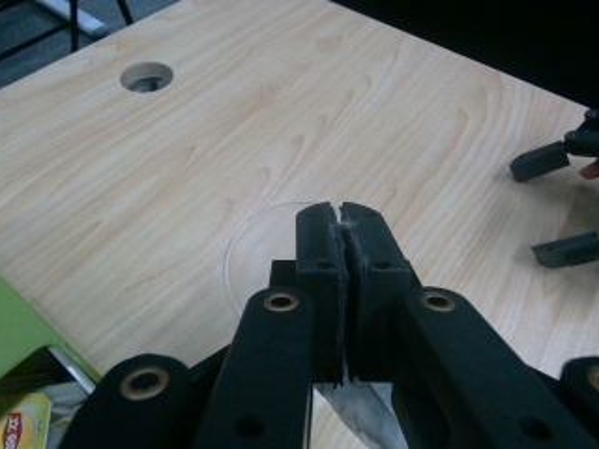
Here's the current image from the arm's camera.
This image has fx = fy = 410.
**Question:** Camera-to-spot at pixel (154, 292) range?
**Answer:** The depth is 26.2 cm.

**Question:** The spot at pixel (105, 21) or the spot at pixel (218, 148): which one is farther away from the camera?
**Answer:** I think the spot at pixel (105, 21).

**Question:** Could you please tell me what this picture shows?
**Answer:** A black robotic gripper is held over a light wood-grain table, with a green container at the left edge and part of another black gripper at the right.

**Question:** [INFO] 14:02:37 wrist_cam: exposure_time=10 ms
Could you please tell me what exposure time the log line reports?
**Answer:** The log line reports an exposure time of 10 ms.

**Question:** Work out whether the spot at pixel (27, 62) or the yellow tea packet at (4, 425) is the more distant one.
**Answer:** It would be the spot at pixel (27, 62).

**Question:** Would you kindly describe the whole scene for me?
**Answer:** The view looks down past a black gripper with its fingers together, over a pale wood-grain tabletop with a round hole in it and a clear circular item lying on it. At the left is part of a green container with a yellow packet in it, and at the right another black gripper reaches into view. Dark flooring can be seen beyond the table at the upper left.

**Question:** What's the depth of the spot at pixel (543, 135) in this frame?
**Answer:** Around 37.6 cm.

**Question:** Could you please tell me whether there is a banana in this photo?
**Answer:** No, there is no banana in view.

